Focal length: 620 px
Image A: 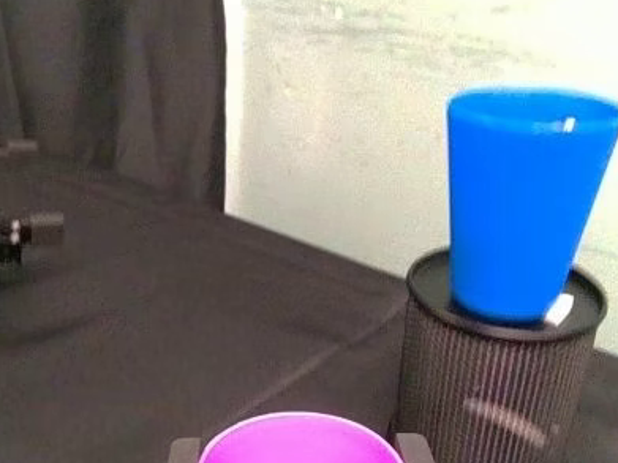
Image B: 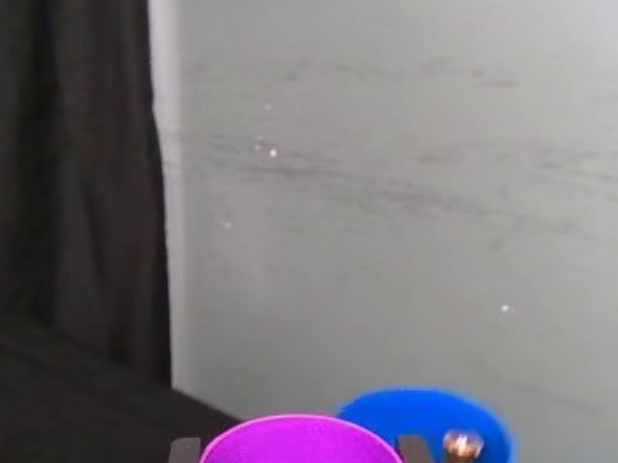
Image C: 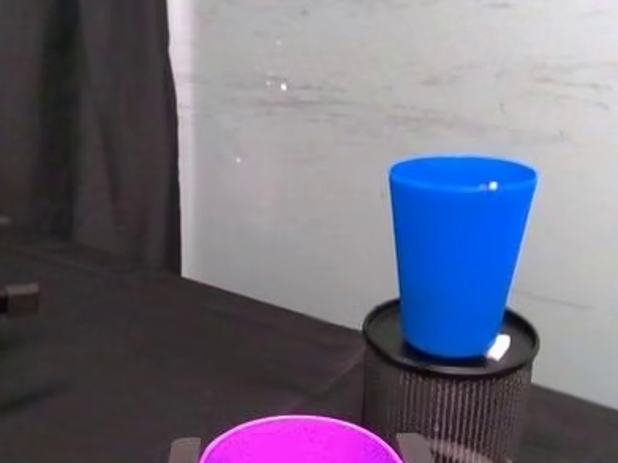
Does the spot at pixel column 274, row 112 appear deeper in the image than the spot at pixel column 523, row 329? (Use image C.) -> Yes
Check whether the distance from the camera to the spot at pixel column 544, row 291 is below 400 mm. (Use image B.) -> No
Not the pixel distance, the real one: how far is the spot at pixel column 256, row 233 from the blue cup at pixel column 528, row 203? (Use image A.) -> Around 388 mm
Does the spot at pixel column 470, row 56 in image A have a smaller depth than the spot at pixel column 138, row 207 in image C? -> Yes
